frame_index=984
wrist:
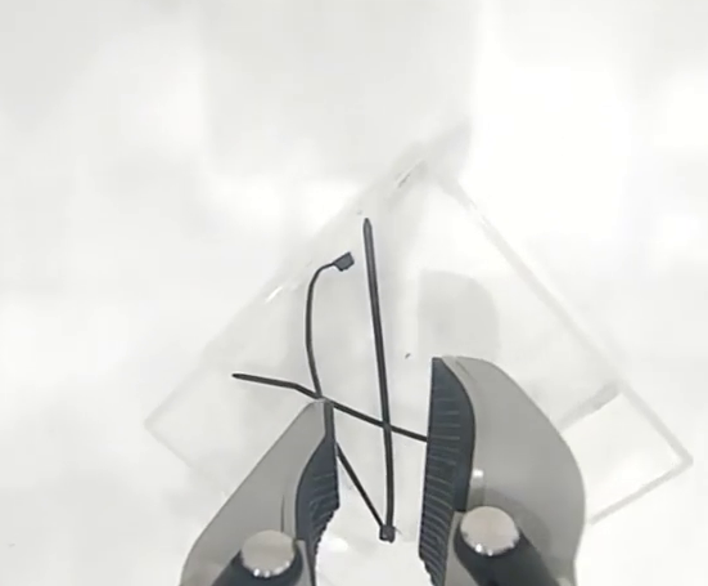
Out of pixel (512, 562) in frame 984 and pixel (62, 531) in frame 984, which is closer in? pixel (512, 562) in frame 984
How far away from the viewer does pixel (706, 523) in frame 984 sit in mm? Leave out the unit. 165
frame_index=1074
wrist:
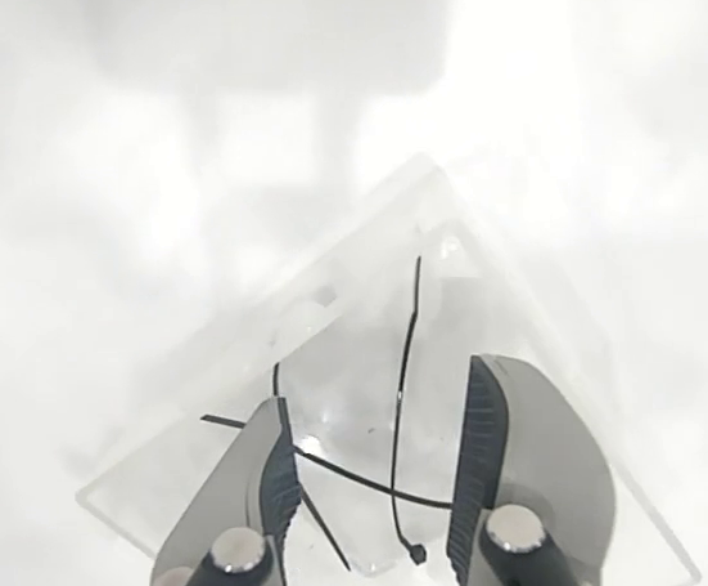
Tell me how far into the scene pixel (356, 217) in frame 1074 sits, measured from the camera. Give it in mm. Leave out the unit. 133
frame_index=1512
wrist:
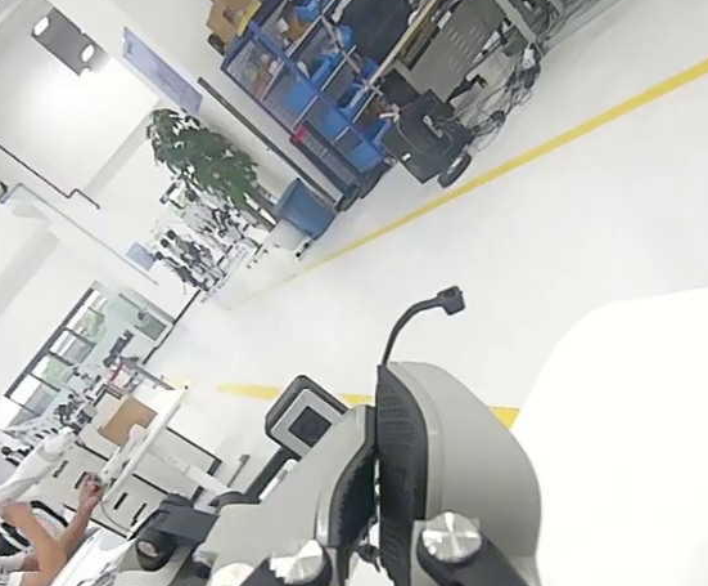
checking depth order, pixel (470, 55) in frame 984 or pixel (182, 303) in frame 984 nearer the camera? pixel (470, 55) in frame 984
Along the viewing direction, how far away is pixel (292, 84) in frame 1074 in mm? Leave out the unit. 125
